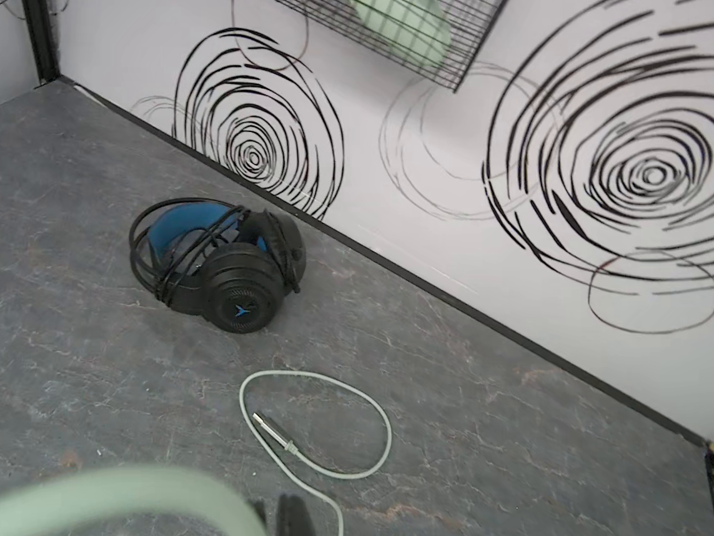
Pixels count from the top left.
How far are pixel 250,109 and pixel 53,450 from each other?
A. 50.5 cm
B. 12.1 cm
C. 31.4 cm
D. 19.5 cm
A. 50.5 cm
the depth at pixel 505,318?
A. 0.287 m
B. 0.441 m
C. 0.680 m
C. 0.680 m
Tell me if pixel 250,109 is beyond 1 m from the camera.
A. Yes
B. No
B. No
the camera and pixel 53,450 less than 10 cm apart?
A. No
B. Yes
A. No
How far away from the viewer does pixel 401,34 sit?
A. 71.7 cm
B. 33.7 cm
B. 33.7 cm
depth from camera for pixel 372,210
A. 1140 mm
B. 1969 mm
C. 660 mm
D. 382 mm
C. 660 mm
